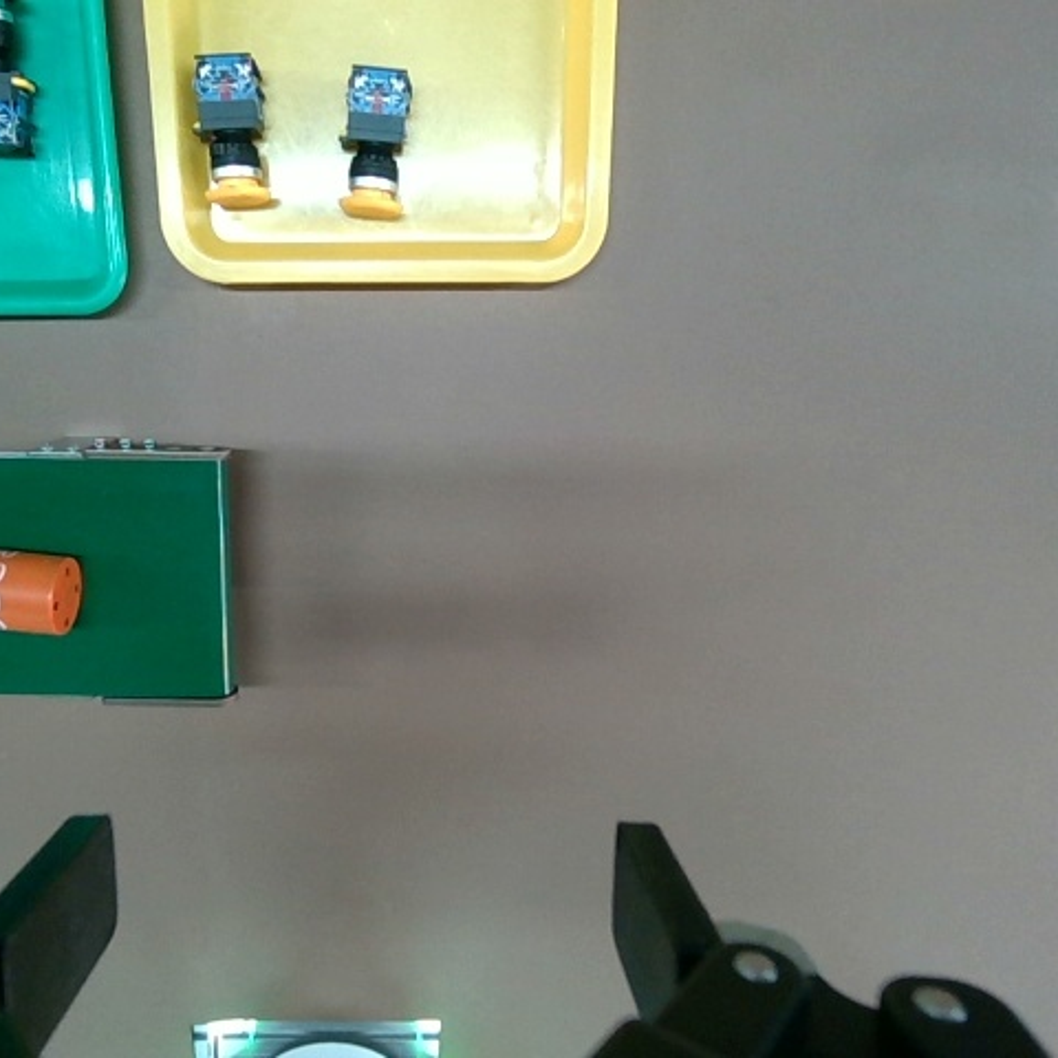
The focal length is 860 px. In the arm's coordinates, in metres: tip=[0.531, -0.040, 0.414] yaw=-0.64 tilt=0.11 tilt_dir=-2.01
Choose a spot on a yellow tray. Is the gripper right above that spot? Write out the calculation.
Yellow tray: pixel (380, 256)
Going straight down, the gripper lands at: (392, 485)
Error right in the picture ≈ -0.004 m
Error up in the picture ≈ 0.146 m
Picture right, in the arm's axes = (cos(yaw), sin(yaw)) = (cos(-0.64), sin(-0.64)) = (0.802, -0.597)
Picture up, in the arm's axes = (-sin(yaw), cos(yaw)) = (0.597, 0.802)
Move = error right · picture right + error up · picture up = -0.004 · (0.802, -0.597) + 0.146 · (0.597, 0.802) = (0.084, 0.119) m
Goal = tip + move = (0.531, -0.040) + (0.084, 0.119) = (0.615, 0.079) m
Length of the move = √(0.084² + 0.119²) = 0.146 m
Lined up (within 0.02 m)? 0.146 ≥ 0.02, so no
